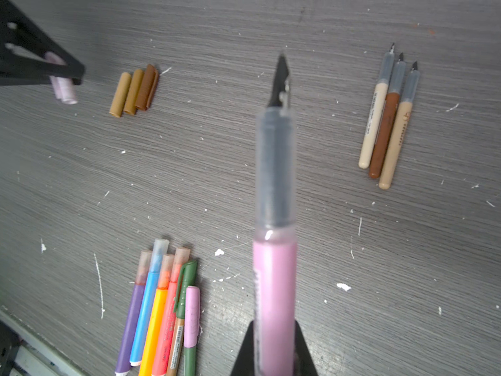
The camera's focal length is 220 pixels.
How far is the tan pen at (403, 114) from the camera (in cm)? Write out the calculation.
Real size ≈ 12.6 cm
Edge pixels: (383, 189), (417, 62)
Size in pixels = √((417 − 383)² + (189 − 62)²) = 131 px
Distance = focal length × real size / size in pixels = 220 × 12.6 / 131 = 21.2 cm
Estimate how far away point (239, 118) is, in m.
0.274
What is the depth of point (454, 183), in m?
0.206
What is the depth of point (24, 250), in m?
0.341
